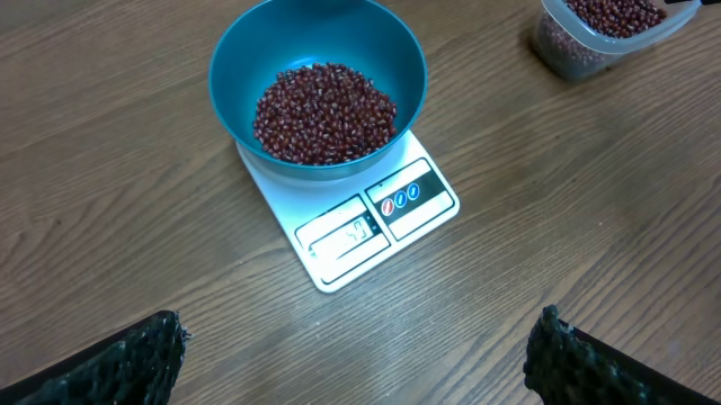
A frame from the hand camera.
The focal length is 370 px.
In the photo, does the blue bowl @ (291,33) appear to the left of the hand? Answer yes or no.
Yes
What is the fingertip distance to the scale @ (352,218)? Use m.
roughly 0.233 m
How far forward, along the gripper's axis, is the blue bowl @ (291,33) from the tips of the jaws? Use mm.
About 296 mm.
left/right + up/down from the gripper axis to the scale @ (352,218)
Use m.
0.009 m left, 0.084 m down.
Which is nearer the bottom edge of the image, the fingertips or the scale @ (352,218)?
The fingertips.
